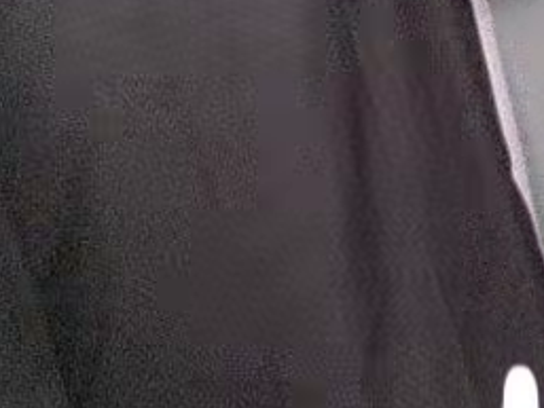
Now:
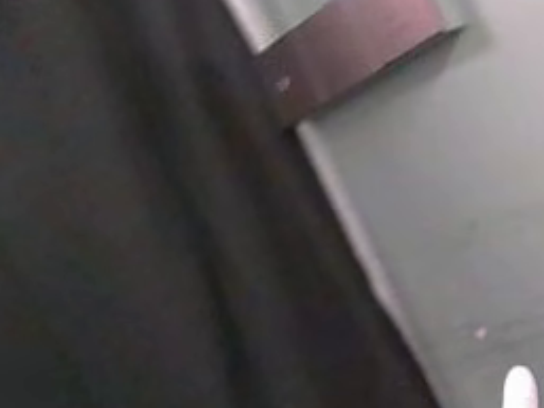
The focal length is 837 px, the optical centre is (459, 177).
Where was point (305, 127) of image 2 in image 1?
out of view
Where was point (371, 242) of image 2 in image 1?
[518, 123]
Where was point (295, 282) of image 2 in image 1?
[435, 146]
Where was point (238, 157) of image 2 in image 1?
[404, 9]
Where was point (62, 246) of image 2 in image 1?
[221, 56]
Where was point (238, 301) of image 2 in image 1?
[375, 152]
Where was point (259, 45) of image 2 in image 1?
out of view
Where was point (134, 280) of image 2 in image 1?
[281, 106]
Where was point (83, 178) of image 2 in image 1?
out of view
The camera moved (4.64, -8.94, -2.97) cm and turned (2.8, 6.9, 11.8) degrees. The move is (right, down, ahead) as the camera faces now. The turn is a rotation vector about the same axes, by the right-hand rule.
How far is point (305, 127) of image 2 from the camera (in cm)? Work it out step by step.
In image 1: out of view, so can't triangulate
Depth by eye ≈ 95.5 cm
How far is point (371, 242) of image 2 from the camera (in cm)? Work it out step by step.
In image 1: (518, 123)
Lens distortion: small
With the camera's turn undone = (518, 123) rotated by (-2.8, -6.9, -11.8) degrees = (410, 163)
Parallax in y = 163 − 242 = -79 px
Pixels from centre = 163 − 177 = -14 px
Depth = (focal length × move down − pixels from centre × move ahead) ÷ parallax = (837 × (-8.94) − (-14) × (-2.97)) ÷ (-79) = (-7482.78 − 41.58) ÷ (-79) = -7524.36 ÷ (-79) = 95.2 cm
